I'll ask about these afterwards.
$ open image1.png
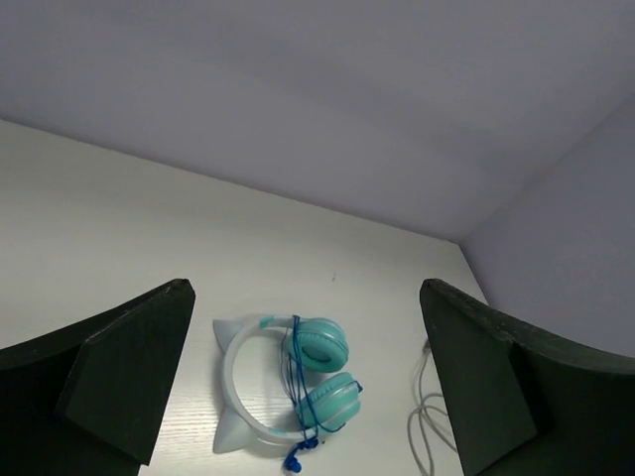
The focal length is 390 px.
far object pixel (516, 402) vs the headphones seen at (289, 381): The headphones seen at (289, 381).
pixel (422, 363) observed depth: 27.4 inches.
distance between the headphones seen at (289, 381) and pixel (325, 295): 7.2 inches.
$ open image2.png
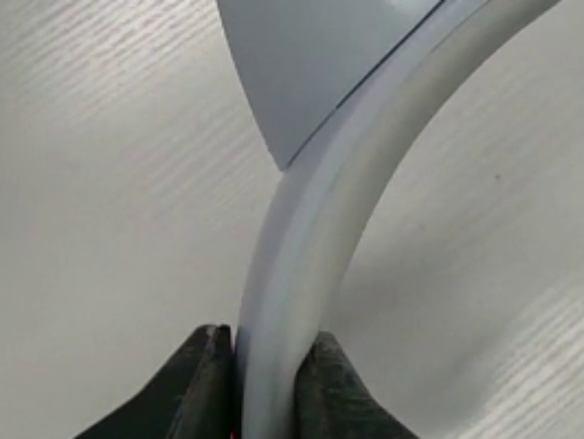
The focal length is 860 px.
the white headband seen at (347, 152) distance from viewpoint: 4.7 inches.
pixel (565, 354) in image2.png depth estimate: 12.9 inches.
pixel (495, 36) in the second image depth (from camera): 4.8 inches.
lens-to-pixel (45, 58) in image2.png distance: 11.9 inches.
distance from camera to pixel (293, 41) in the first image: 22.6 inches.
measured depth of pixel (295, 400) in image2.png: 4.8 inches.
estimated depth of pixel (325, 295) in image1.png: 26.9 inches.
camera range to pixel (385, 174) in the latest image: 4.8 inches.
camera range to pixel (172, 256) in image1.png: 22.6 inches.
